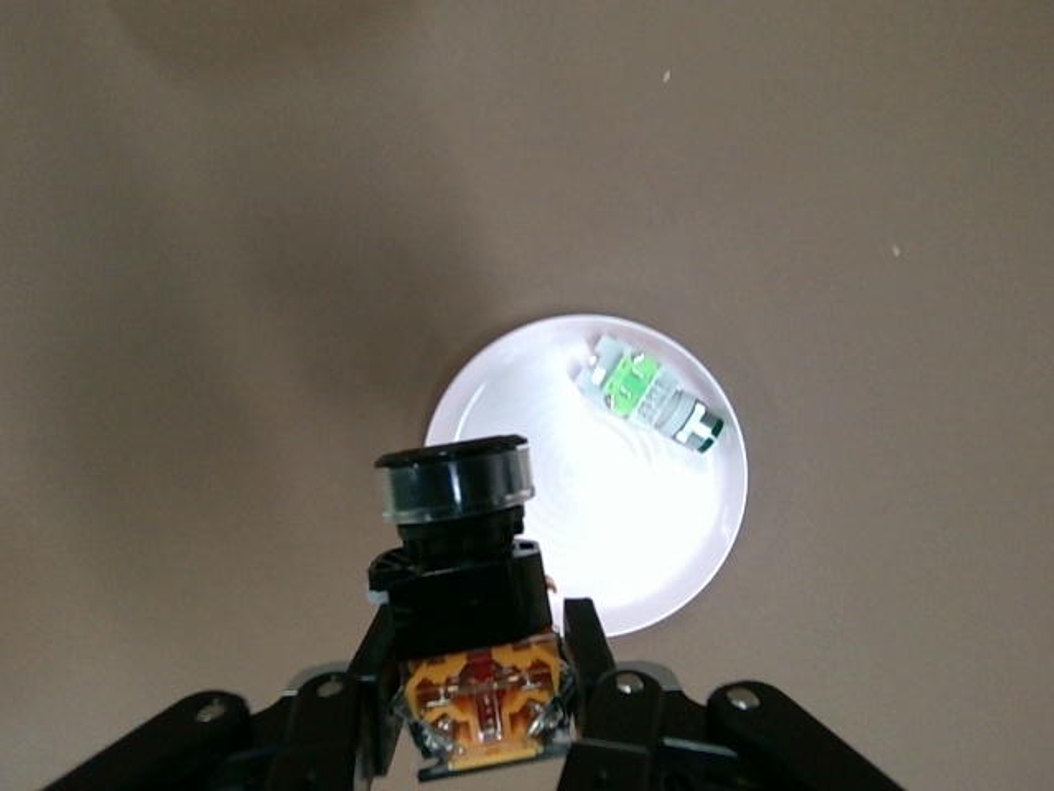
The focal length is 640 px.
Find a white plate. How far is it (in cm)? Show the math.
Location: (634, 514)
Opposite edges: (515, 332), (700, 590)
Apparent span = sqrt((700 - 515)**2 + (590 - 332)**2) = 317 px
Actual span ~ 18.7 cm
Distance = focal length * actual span / apparent span = 640 * 18.7 / 317 = 37.8 cm
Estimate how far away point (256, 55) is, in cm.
37.9
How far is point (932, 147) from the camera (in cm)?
37.1
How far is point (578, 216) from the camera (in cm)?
37.8
